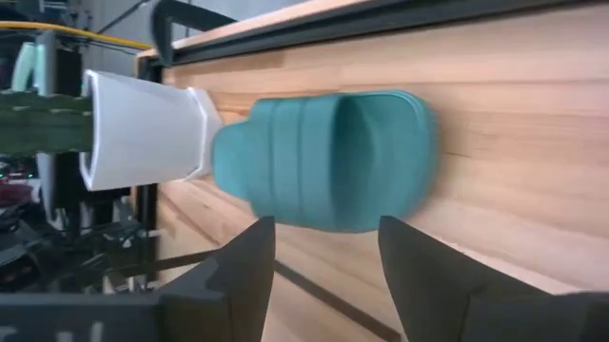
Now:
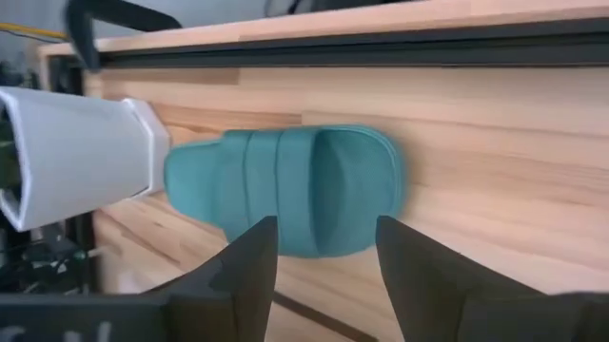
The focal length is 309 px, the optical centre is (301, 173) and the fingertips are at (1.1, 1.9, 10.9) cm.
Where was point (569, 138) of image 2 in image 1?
out of view
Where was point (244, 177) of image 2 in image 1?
[268, 144]
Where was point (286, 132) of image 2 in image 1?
[311, 99]
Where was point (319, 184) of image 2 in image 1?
[343, 154]
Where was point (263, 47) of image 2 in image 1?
[302, 24]
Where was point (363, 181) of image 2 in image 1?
[391, 151]
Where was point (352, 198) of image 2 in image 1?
[379, 169]
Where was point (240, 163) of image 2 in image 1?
[266, 134]
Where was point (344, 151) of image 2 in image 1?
[373, 119]
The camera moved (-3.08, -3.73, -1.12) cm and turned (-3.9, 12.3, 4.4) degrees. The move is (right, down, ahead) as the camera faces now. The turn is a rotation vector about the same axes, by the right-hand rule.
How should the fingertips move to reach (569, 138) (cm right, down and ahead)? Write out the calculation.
Same point in image 1: out of view, so can't triangulate
Depth by eye ≈ 17.2 cm
Right of the camera ≈ 15.2 cm
Down from the camera ≈ -2.0 cm
Offset = (right, down, depth) - fingertips = (15.2, -2.0, 17.2) - (1.1, 1.9, 10.9) = (14.1, -3.9, 6.3) cm
Between the fingers? no
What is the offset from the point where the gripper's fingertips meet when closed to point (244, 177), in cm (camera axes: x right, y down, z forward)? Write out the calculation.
Same point in image 1: (268, 144)
Lens distortion: small
Corrected for the turn = (268, 144) rotated by (3.9, -12.3, -4.4) degrees = (195, 126)
Parallax in y = 126 - 177 = -51 px
Pixels from centre = 126 - 173 = -47 px
Depth = (focal length × move down - pixels from centre × move ahead) / parallax = (309 × (-3.73) - (-47) × (-1.12)) / (-51) = (-1152.57 - 52.64) / (-51) = -1205.21 / (-51) = 23.6 cm
Right of the camera = (x - centre x) × depth / focal length = (244 - 301) × 23.6 / 309 = -4.4 cm
Down from the camera = (y - centre y) × depth / focal length = (177 - 173) × 23.6 / 309 = 0.3 cm
Offset = (right, down, depth) - fingertips = (-4.4, 0.3, 23.6) - (1.1, 1.9, 10.9) = (-5.5, -1.6, 12.7) cm
Between the fingers? no
